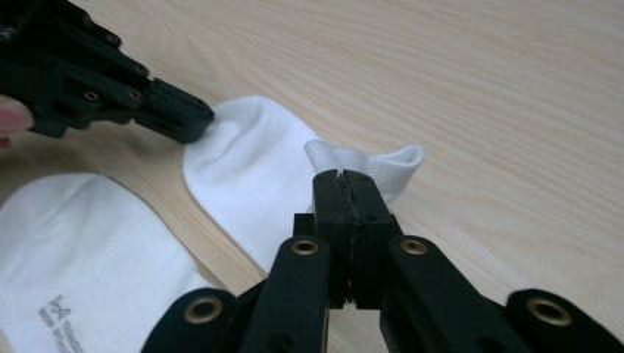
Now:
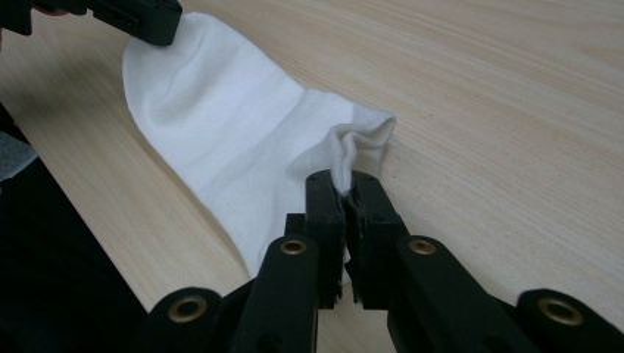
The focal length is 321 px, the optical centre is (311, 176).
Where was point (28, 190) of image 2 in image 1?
out of view
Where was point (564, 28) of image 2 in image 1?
[454, 201]
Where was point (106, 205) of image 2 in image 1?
out of view
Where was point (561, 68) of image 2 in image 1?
[449, 249]
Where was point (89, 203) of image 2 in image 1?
out of view
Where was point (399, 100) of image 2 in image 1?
hidden
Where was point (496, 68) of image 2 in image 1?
hidden
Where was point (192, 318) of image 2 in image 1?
on the gripper
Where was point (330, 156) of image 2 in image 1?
moved
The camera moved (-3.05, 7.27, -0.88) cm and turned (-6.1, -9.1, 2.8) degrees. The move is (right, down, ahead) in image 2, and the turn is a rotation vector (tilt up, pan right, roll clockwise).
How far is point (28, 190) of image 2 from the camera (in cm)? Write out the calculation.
Same point in image 1: out of view, so can't triangulate
Depth by eye ≈ 27.7 cm
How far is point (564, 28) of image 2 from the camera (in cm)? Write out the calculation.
Same point in image 1: (454, 201)
Lens distortion: small
With the camera's turn undone = (454, 201) rotated by (6.1, 9.1, -2.8) degrees = (520, 158)
Disparity in y = 158 − 28 = 130 px
Pixels from centre = 158 − 176 = -18 px
Depth = (focal length × move down − pixels from centre × move ahead) ÷ disparity = (321 × 7.27 − (-18) × (-0.88)) ÷ 130 = (2333.67 − 15.84) ÷ 130 = 2317.83 ÷ 130 = 17.8 cm
